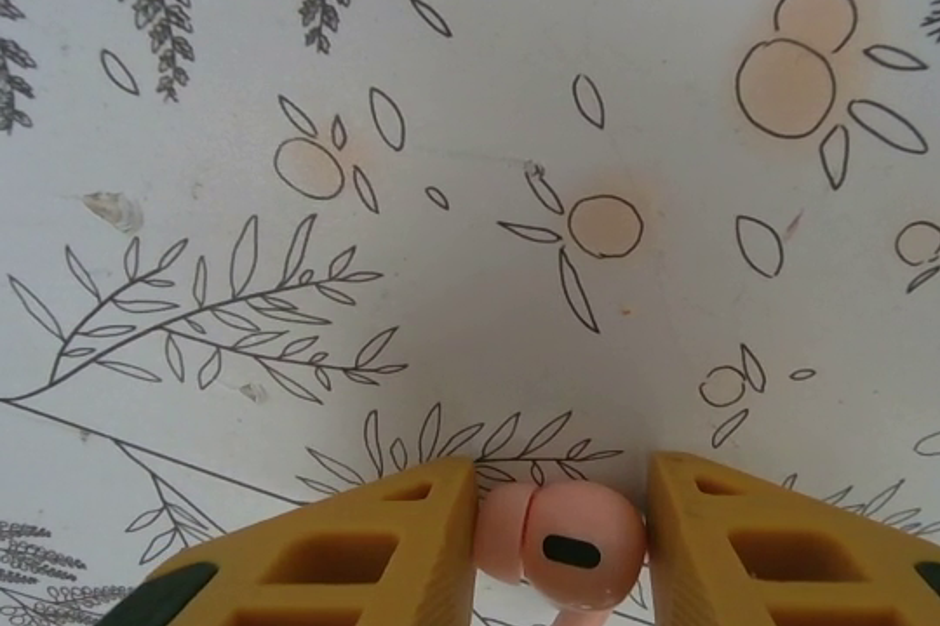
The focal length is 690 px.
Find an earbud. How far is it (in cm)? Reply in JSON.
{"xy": [570, 538], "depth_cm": 8.4}
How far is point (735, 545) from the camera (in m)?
0.071
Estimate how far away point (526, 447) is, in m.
0.092
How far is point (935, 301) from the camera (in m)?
0.080
